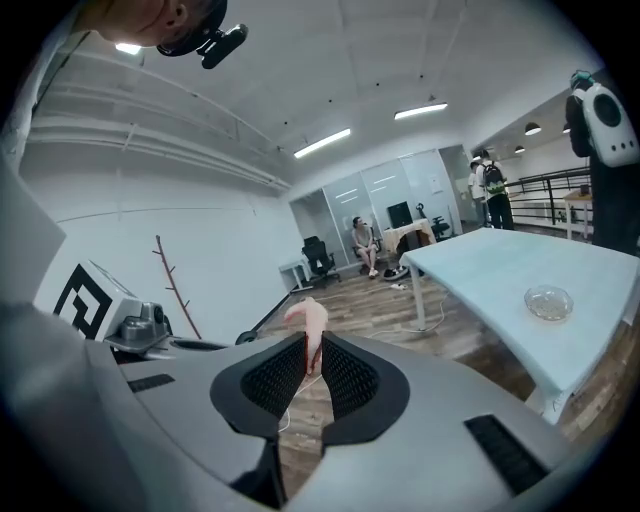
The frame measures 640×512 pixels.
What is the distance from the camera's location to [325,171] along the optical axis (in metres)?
3.818

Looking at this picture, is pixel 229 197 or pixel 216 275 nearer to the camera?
pixel 216 275

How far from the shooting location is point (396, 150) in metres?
3.144

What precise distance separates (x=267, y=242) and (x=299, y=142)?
2676mm

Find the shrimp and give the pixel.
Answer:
[310, 317]

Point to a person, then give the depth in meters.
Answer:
(362, 240), 3.221 meters

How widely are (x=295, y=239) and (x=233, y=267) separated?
2351 mm

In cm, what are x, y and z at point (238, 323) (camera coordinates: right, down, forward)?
(-126.2, 106.7, 213.4)

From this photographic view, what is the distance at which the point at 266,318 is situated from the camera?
266.9 centimetres

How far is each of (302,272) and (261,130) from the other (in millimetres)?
3402

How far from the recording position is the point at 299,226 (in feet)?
14.674

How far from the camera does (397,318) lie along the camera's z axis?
57.84 inches

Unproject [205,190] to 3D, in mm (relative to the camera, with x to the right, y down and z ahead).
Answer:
(-1925, -1140, 2120)

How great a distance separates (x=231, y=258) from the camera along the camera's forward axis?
7.776 feet

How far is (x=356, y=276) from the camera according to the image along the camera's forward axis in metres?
3.238

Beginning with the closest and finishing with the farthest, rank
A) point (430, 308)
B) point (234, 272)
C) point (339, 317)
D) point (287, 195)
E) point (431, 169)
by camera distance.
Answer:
point (430, 308)
point (339, 317)
point (234, 272)
point (431, 169)
point (287, 195)

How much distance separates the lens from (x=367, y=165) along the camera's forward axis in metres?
3.469

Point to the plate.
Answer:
[549, 301]

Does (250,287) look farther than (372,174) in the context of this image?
No

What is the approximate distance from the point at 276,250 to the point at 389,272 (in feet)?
8.213
